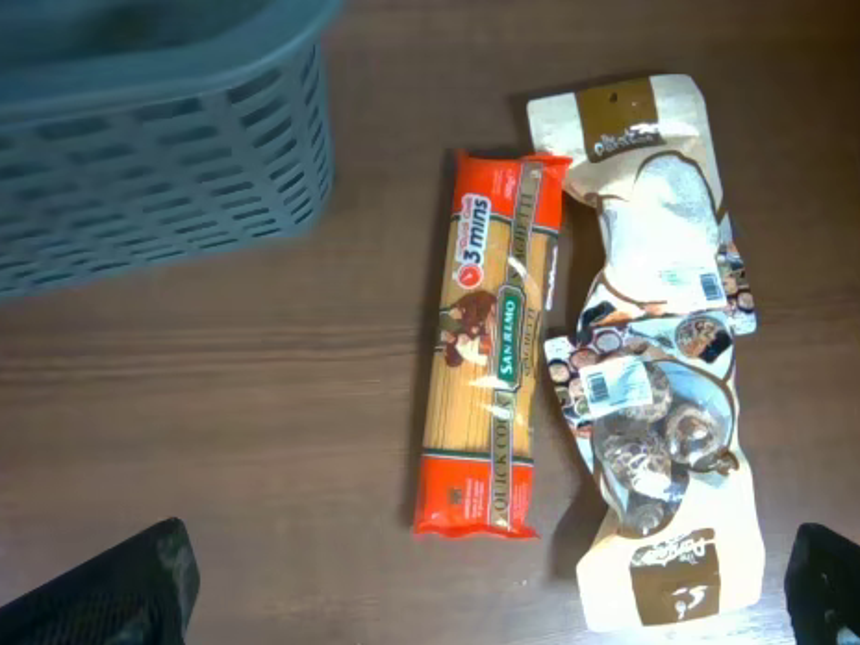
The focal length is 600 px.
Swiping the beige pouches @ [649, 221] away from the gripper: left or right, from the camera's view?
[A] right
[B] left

A

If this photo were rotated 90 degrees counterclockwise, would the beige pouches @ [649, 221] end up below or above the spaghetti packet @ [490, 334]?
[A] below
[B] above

B

